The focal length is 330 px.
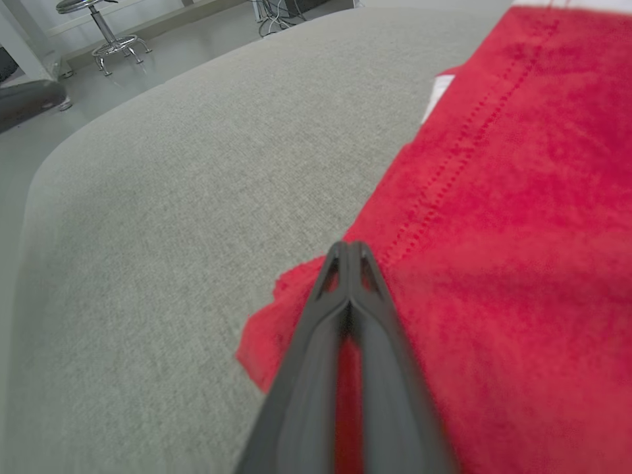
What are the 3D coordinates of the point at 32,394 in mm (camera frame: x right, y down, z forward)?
(-118, 66, 144)

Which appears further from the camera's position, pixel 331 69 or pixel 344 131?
pixel 331 69

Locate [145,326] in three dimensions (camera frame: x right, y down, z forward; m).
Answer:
(-0.070, 0.037, 0.142)

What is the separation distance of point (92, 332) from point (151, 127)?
180mm

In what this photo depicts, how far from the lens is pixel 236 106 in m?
0.263

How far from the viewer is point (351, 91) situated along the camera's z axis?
0.790ft

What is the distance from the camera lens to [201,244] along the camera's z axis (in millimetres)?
164

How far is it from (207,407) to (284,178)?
115mm

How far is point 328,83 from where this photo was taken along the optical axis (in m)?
0.258

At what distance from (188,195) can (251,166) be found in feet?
0.129

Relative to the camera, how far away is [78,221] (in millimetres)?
208

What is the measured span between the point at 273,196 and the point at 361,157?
5.3cm

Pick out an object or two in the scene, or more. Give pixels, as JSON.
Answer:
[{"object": "red cloth", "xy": [559, 197]}]

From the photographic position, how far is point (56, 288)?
0.590ft

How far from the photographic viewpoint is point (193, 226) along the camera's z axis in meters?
0.174

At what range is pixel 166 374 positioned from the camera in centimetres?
12.4

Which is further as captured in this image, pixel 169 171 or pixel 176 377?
pixel 169 171

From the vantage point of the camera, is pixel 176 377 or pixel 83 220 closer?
pixel 176 377
